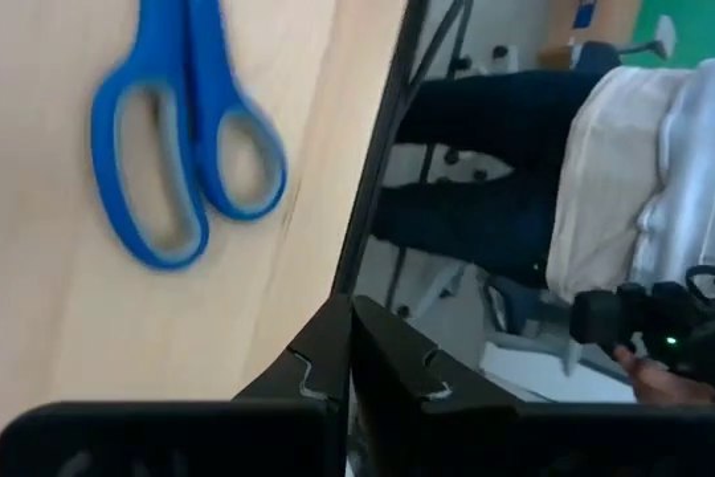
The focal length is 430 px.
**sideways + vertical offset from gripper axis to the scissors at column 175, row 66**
5.9 cm left, then 6.2 cm up

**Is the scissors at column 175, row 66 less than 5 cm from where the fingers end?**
no

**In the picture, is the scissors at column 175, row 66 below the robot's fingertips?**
no

